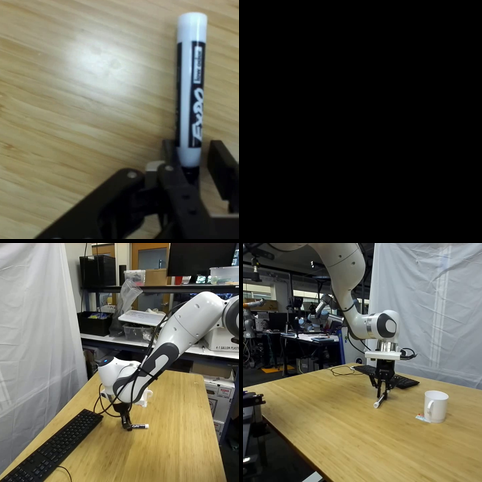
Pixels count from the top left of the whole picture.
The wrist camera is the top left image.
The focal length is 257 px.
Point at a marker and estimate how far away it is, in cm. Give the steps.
Location: (190, 84)
Endpoints: (176, 90), (203, 91)
Span in the image = sqrt((203 - 176)**2 + (91 - 90)**2) = 27 px
Physical span ~ 1.5 cm
Distance from the camera = focal length * physical span / span in the image = 257 * 1.5 / 27 = 14.3 cm
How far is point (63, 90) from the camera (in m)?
0.164
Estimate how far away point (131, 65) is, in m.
0.162
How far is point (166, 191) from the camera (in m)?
0.101
